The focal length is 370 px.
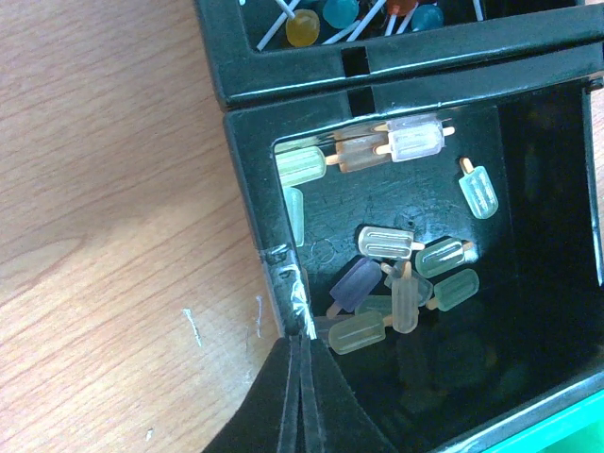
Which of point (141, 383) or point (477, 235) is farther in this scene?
point (477, 235)

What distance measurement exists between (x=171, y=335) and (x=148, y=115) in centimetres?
9.4

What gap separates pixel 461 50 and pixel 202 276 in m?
0.128

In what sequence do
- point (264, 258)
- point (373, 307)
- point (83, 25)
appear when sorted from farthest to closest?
point (373, 307), point (83, 25), point (264, 258)

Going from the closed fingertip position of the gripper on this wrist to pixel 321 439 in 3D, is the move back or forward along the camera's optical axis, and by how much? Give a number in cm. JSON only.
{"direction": "back", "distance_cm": 4.4}

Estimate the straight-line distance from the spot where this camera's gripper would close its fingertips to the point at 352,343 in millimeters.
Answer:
82

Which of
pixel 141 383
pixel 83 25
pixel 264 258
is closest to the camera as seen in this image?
pixel 264 258

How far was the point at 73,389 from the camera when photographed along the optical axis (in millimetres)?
151

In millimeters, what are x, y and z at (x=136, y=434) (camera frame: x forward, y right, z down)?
(161, -71, 91)

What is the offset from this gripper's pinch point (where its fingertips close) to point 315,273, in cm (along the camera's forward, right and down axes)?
(7.8, 0.7, -1.3)

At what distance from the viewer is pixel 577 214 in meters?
0.172

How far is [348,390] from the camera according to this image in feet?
0.213

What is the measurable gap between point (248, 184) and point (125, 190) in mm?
84

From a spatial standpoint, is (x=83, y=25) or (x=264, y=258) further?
(x=83, y=25)

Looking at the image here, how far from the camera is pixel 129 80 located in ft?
0.477

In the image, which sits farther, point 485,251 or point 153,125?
point 485,251

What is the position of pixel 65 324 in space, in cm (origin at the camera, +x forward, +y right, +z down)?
(14.8, -9.4, 3.9)

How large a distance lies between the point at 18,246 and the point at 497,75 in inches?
6.87

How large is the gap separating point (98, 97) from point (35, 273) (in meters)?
0.073

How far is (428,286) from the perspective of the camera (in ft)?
0.619

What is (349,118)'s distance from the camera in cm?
9.2

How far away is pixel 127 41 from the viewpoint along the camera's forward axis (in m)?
0.144

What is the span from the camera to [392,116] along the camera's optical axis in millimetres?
96

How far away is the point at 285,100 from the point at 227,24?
0.068 ft

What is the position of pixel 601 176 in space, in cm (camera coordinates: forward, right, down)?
(20.4, 17.0, -2.9)

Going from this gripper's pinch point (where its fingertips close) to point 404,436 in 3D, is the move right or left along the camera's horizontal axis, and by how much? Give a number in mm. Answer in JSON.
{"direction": "right", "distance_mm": 34}

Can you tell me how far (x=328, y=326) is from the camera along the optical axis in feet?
0.565
